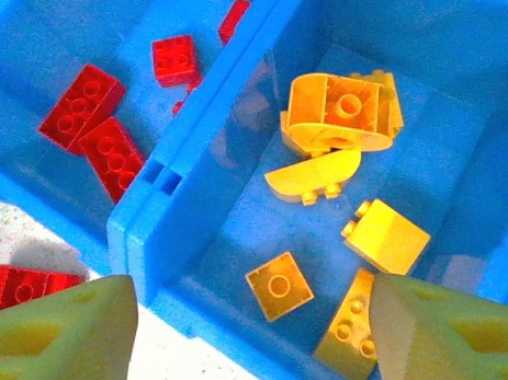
Quick one: is the yellow brick located at 384,237 under 20 millimetres wide?
No.
